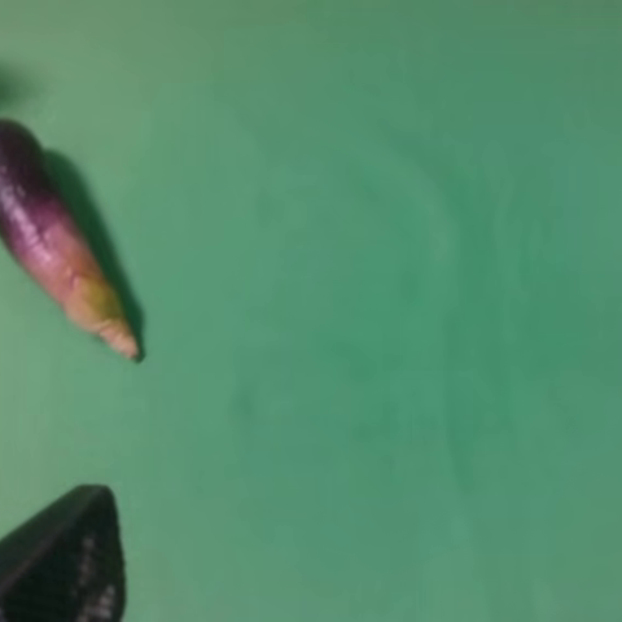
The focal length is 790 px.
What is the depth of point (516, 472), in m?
0.37
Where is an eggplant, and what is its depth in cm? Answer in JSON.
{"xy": [47, 235], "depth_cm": 40.2}
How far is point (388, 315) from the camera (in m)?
0.42
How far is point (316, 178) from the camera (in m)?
0.47
